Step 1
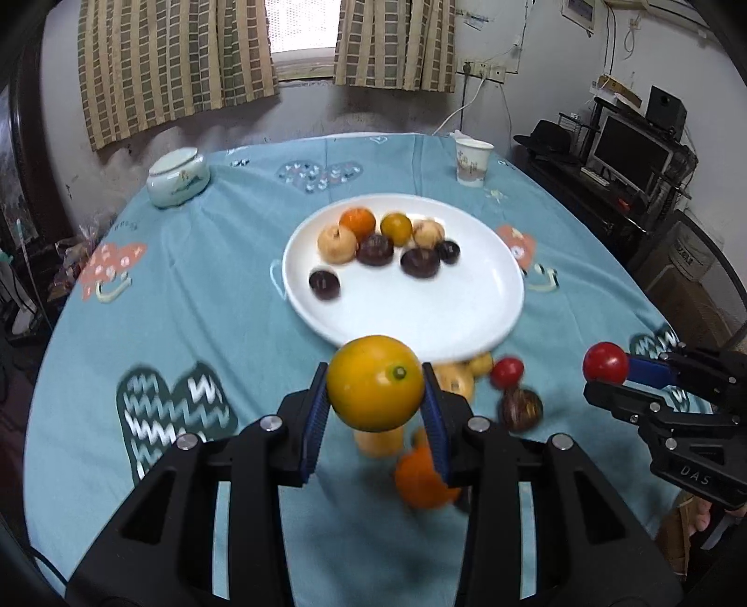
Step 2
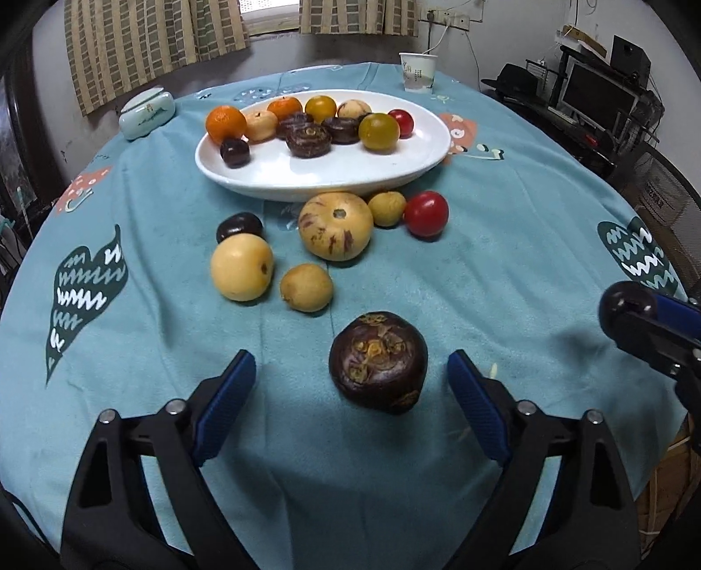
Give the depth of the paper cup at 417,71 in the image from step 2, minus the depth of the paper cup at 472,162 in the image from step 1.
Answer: -3.4 inches.
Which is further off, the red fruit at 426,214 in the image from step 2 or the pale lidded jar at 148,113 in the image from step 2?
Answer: The pale lidded jar.
